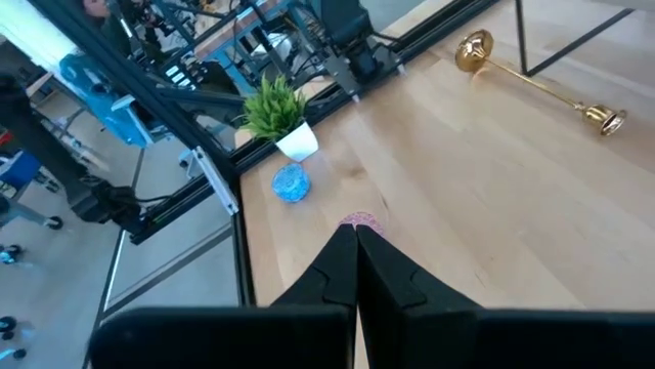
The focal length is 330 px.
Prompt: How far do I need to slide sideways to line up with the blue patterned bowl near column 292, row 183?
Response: Left 67 mm

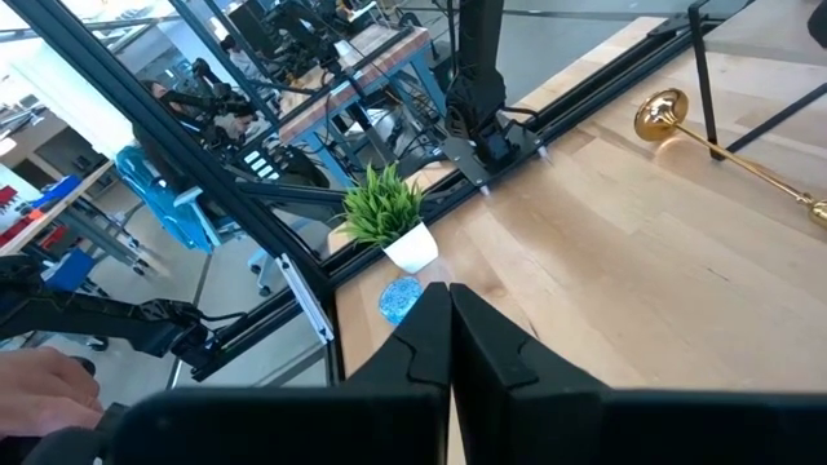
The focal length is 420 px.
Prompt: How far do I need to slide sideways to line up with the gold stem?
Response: Right 329 mm

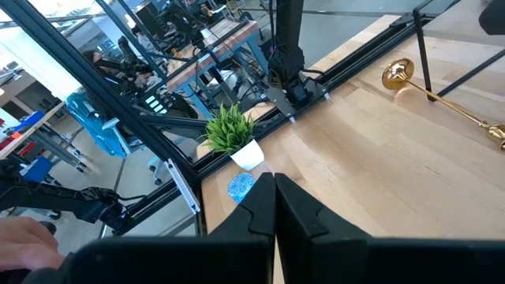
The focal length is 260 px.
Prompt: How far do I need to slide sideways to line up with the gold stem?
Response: Right 335 mm

